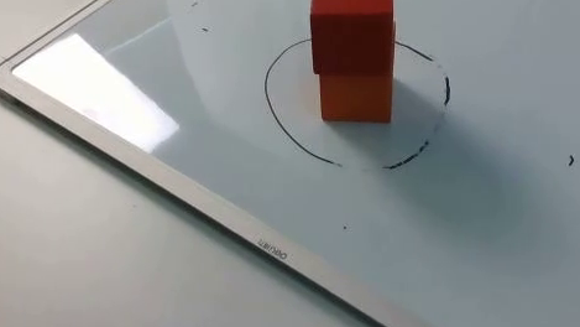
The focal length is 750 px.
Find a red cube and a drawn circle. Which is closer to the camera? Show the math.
Red cube: at (353, 40), depth: about 46.7 cm
Drawn circle: at (361, 145), depth: about 51.7 cm
Comparison: 46.7 < 51.7
Answer: red cube
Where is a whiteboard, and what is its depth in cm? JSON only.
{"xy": [496, 223], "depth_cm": 46.6}
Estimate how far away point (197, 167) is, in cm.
51.8
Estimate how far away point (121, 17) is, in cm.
63.4
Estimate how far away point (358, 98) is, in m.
0.51
